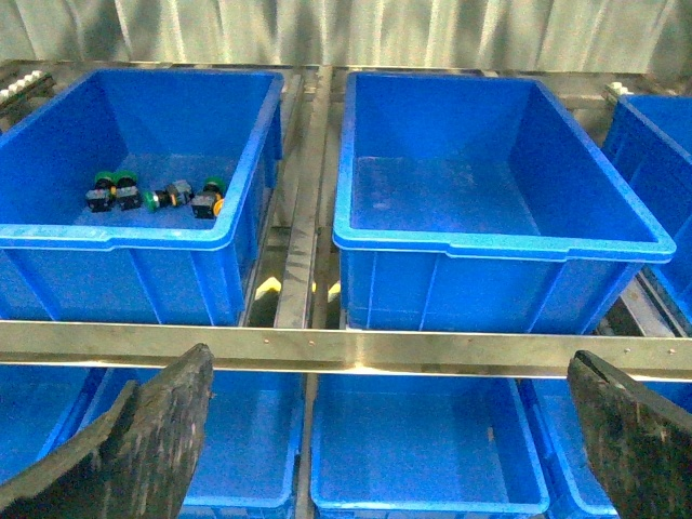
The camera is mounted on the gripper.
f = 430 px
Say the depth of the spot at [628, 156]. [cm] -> I'd say 75.2 centimeters.
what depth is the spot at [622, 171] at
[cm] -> Around 77.2 centimeters.
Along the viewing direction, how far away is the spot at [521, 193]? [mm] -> The depth is 799 millimeters.
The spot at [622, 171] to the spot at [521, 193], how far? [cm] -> Roughly 17.8 centimeters.
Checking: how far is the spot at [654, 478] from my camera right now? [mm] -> The camera is 77 millimeters from the spot at [654, 478].
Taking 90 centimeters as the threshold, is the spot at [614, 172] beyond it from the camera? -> No
